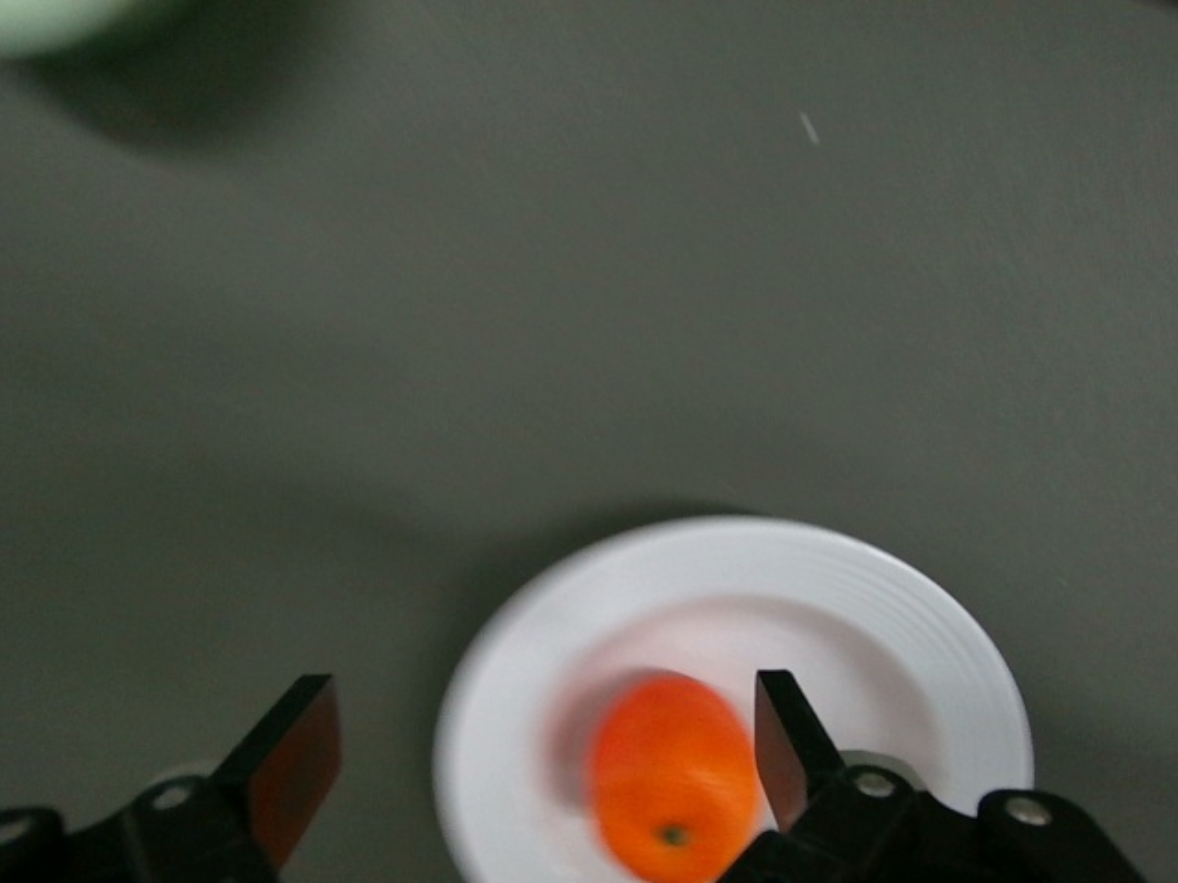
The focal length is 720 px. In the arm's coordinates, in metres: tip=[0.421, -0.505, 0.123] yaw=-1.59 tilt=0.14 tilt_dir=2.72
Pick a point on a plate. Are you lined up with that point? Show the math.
Plate: at (709, 598)
Spot straight below the gripper: (579, 568)
Offset right in the picture: about 0.047 m
Offset up in the picture: about -0.015 m
Picture right, in the arm's axes = (cos(yaw), sin(yaw)) = (cos(-1.59), sin(-1.59)) = (-0.019, -1.000)
Picture up, in the arm's axes = (-sin(yaw), cos(yaw)) = (1.000, -0.019)
Move = offset right * picture right + offset up * picture up = 0.047 * (-0.019, -1.000) + (-0.015) * (1.000, -0.019) = (-0.016, -0.047) m
Goal = tip + move = (0.421, -0.505) + (-0.016, -0.047) = (0.405, -0.552) m
Distance to move = sqrt((-0.016)^2 + (-0.047)^2) = 0.050 m
Lined up (within 0.02 m)? 0.050 >= 0.02, so no
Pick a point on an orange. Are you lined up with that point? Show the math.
Orange: at (672, 768)
Spot straight below the gripper: (579, 568)
Offset right in the picture: about 0.033 m
Offset up in the picture: about -0.064 m
Picture right, in the arm's axes = (cos(yaw), sin(yaw)) = (cos(-1.59), sin(-1.59)) = (-0.019, -1.000)
Picture up, in the arm's axes = (-sin(yaw), cos(yaw)) = (1.000, -0.019)
Move = offset right * picture right + offset up * picture up = 0.033 * (-0.019, -1.000) + (-0.064) * (1.000, -0.019) = (-0.065, -0.032) m
Goal = tip + move = (0.421, -0.505) + (-0.065, -0.032) = (0.356, -0.537) m
Distance to move = sqrt((-0.065)^2 + (-0.032)^2) = 0.072 m
Lined up (within 0.02 m)? 0.072 >= 0.02, so no
